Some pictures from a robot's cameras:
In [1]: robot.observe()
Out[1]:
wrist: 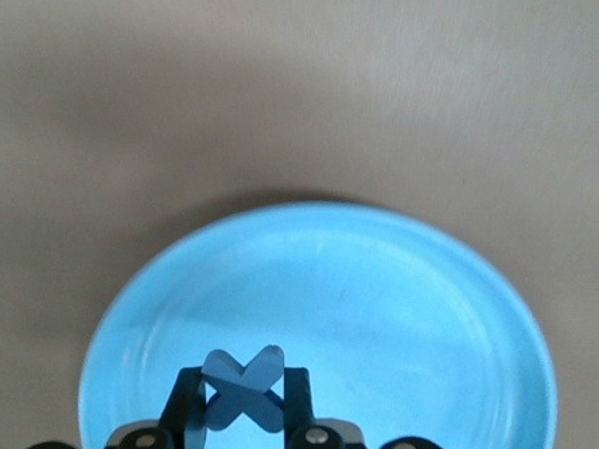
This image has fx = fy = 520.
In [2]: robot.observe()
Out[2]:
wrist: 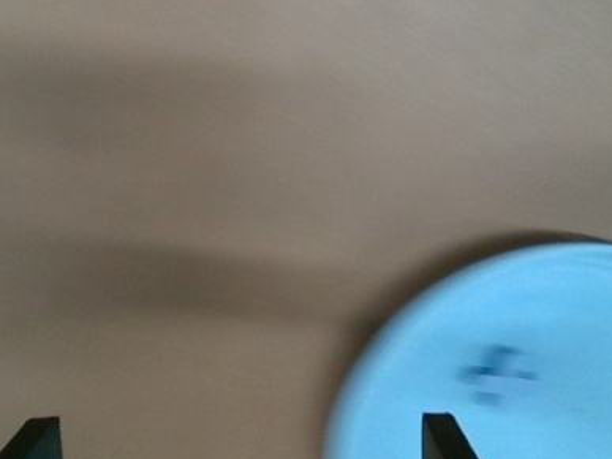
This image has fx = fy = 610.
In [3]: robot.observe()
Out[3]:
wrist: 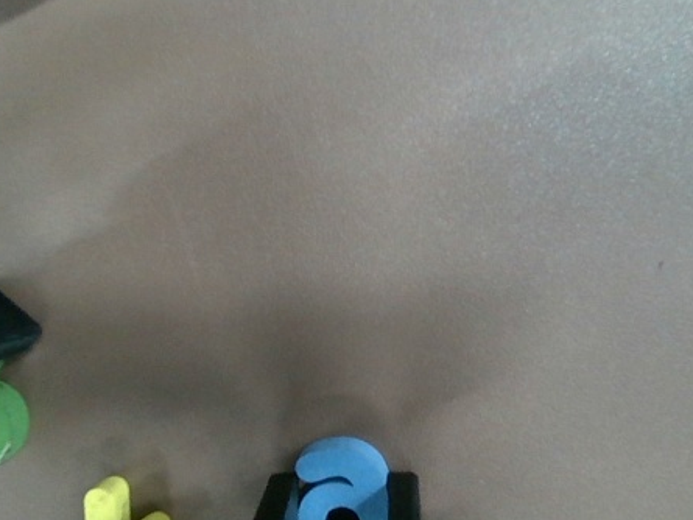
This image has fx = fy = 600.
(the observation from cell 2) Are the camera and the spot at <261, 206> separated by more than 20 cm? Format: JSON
{"result": true}

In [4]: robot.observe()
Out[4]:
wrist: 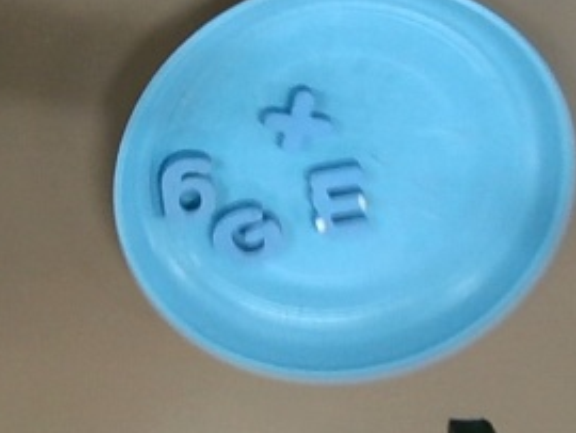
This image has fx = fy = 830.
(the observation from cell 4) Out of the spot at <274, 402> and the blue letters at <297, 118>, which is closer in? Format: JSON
{"result": "blue letters at <297, 118>"}

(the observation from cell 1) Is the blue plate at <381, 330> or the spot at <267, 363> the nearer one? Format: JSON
{"result": "spot at <267, 363>"}

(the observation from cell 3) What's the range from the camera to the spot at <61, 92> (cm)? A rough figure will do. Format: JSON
{"result_cm": 16}

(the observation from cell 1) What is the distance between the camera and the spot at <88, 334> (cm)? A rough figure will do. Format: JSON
{"result_cm": 23}

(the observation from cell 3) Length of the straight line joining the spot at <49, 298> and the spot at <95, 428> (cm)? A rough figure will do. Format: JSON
{"result_cm": 4}

